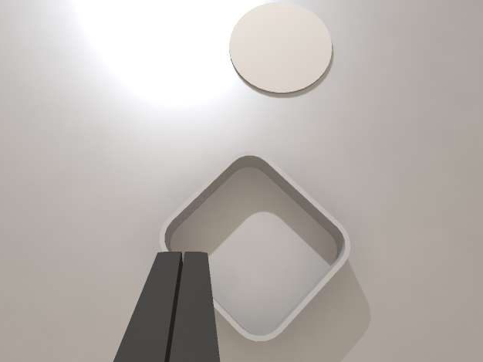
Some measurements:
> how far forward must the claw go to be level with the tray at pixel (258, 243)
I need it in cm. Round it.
23 cm.
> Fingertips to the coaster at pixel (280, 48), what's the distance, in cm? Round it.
40 cm.
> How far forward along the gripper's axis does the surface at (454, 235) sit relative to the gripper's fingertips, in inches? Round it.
9 in.
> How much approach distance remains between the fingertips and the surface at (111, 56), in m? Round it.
0.38 m.
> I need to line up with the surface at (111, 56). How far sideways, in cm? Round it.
Left 12 cm.
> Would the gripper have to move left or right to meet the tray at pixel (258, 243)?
Right.
